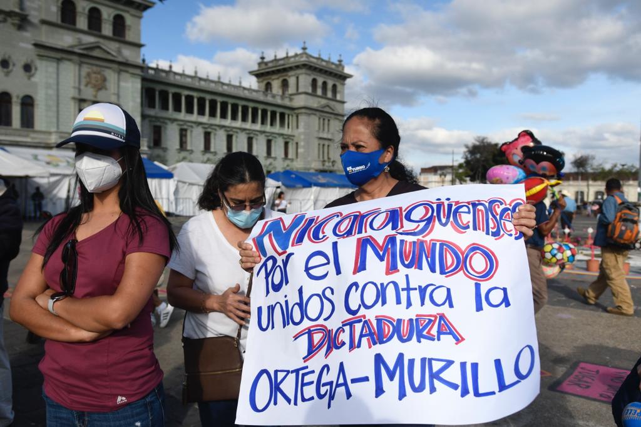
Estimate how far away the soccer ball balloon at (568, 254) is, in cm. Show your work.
Edges: (568, 242), (572, 263)
Real size ~ 32.8 cm
Apparent size = sqrt((572 - 568)**2 + (263 - 242)**2) = 21 px
Focal length ~ 480 px
Distance from the camera = focal length * real size / apparent size = 480 * 32.8 / 21 = 749.7 cm
